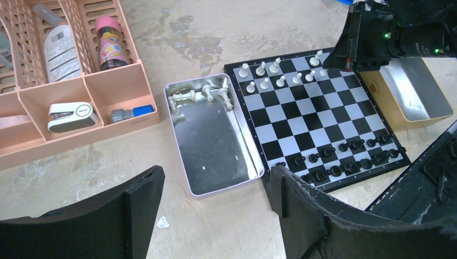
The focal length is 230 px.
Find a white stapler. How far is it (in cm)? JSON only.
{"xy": [73, 115], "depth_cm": 33.7}
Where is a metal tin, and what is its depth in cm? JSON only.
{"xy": [221, 161], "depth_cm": 39.3}
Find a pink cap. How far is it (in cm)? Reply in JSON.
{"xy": [103, 21], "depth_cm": 42.0}
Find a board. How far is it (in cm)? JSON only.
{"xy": [308, 116], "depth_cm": 43.3}
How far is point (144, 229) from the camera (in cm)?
11.2
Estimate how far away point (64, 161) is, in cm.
36.2
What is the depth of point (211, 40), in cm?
49.4
